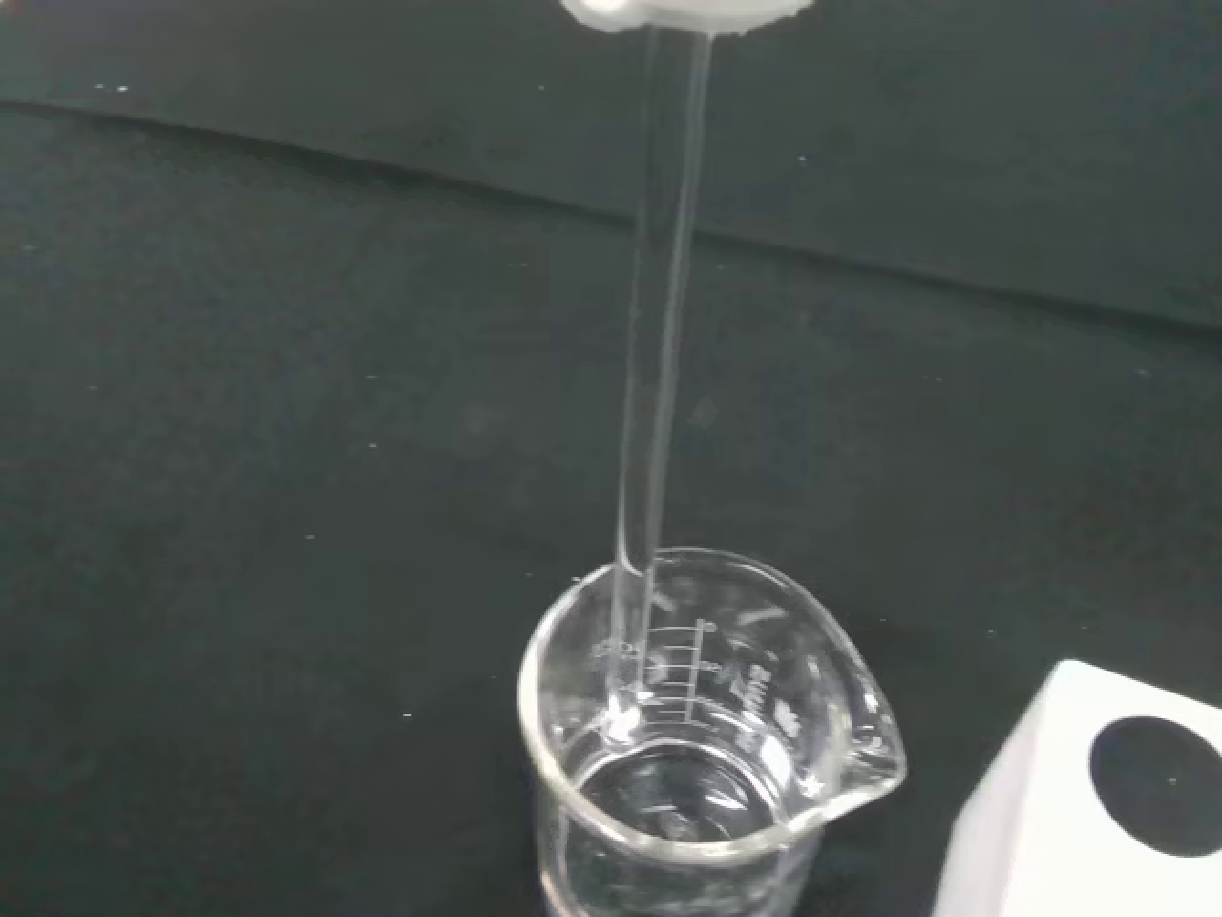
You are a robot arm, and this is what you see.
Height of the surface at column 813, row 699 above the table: 73 mm
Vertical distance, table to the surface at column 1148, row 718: 84 mm
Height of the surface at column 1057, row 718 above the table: 83 mm
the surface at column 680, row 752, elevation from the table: 19 mm
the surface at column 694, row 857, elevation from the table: 93 mm
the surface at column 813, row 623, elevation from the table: 93 mm
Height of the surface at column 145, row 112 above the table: 0 mm
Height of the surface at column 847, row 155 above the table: 0 mm
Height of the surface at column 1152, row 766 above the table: 82 mm
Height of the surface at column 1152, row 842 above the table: 84 mm
